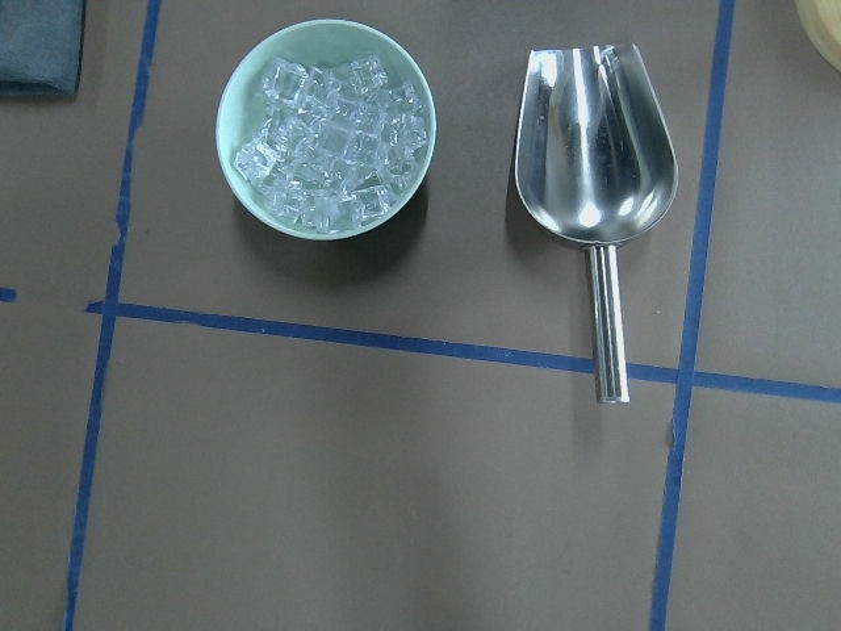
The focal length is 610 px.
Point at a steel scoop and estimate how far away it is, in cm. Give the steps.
Pixel: (598, 146)
Endpoints: (586, 47), (613, 403)
Size in pixels = √((613 − 586)² + (403 − 47)²) = 357 px
True size ≈ 23.3 cm
Distance = focal length × true size / size in pixels = 610 × 23.3 / 357 = 39.8 cm
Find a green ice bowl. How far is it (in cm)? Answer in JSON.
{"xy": [326, 125], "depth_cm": 39.0}
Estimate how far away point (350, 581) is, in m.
0.414
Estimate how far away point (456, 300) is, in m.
0.415
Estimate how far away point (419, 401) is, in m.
0.415
